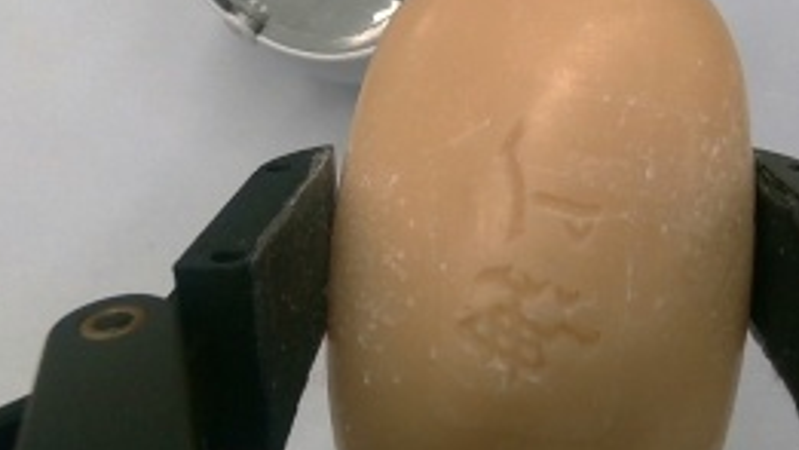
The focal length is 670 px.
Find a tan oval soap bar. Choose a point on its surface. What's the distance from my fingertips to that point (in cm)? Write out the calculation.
Where the fingertips would meet: pixel (519, 182), depth ≈ 10.8 cm
Tan oval soap bar: pixel (540, 234), depth ≈ 7.7 cm
Forward = object depth - fingertip depth = 7.7 - 10.8 = -3.1 cm
Right of the fingertips ≈ 0.1 cm
Down from the fingertips ≈ 0.7 cm
Straight-line distance = √(forward² + right² + down²) = √((-3.1)² + 0.1² + 0.7²) = 3.2 cm
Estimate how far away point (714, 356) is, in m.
0.08
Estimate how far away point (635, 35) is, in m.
0.08
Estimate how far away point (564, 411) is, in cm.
7.7
